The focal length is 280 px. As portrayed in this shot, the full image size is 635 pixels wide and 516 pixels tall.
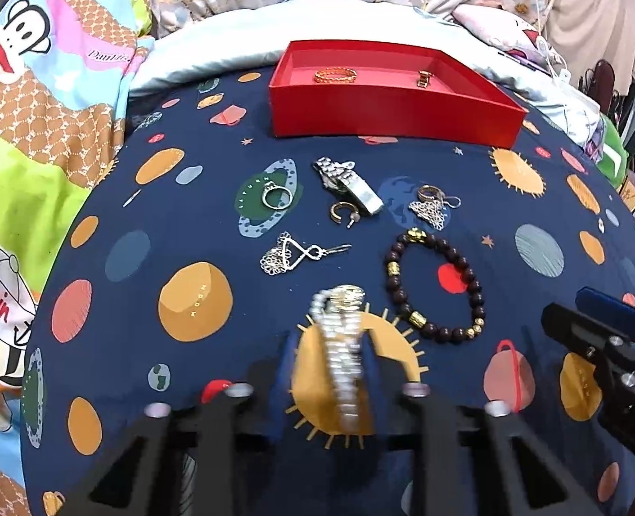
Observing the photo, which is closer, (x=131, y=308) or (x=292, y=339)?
(x=292, y=339)

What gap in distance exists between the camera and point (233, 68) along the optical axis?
35.1 centimetres

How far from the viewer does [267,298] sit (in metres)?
0.141

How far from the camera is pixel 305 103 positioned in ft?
0.650

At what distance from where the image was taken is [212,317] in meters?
0.134

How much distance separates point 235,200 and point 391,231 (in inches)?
4.19

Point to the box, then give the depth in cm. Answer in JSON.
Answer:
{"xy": [389, 117], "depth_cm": 20.7}

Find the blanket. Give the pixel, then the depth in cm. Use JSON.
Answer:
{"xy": [375, 491], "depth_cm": 8.4}

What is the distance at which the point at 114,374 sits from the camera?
0.112 meters

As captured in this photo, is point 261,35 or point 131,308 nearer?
point 131,308

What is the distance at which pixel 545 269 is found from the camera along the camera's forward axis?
14.4cm

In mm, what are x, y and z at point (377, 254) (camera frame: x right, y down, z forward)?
(34, -2, 155)

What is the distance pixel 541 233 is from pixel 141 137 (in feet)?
1.389

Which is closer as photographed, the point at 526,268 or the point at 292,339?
the point at 292,339

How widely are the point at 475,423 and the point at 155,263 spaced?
18.1 cm

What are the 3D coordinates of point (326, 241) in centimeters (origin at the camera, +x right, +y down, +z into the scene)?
(0.5, -0.9, 16.1)

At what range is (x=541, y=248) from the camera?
0.154m

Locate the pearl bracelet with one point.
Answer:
(341, 332)

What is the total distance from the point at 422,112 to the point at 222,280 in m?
0.204

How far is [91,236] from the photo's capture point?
17.2 centimetres
